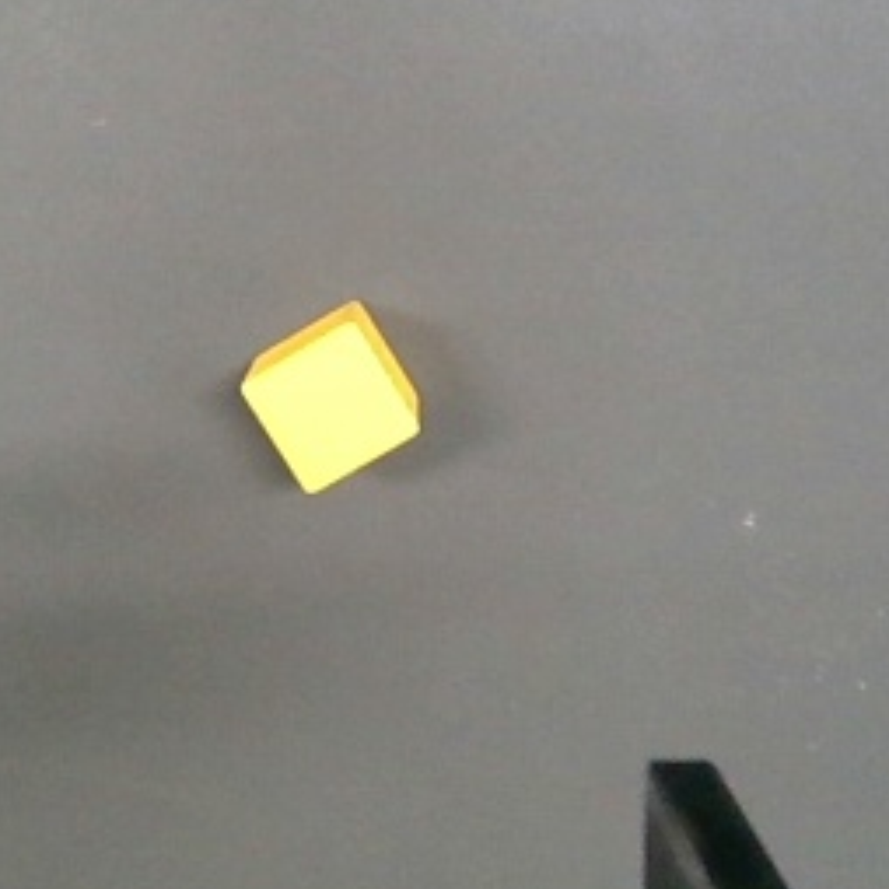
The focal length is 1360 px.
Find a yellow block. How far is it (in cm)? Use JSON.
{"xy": [327, 393], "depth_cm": 51.3}
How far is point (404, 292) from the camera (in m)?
0.55
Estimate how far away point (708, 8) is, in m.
0.52
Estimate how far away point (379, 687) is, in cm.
58.2
